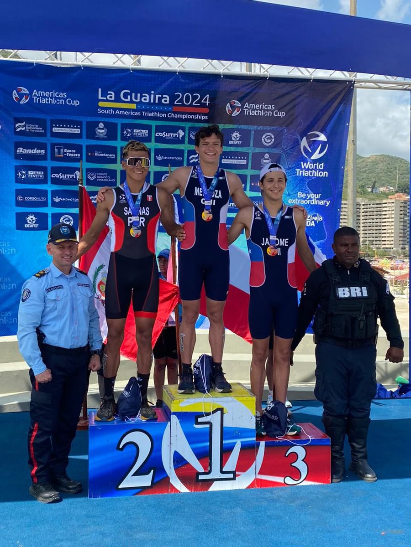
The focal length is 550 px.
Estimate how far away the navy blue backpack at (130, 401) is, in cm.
403.5
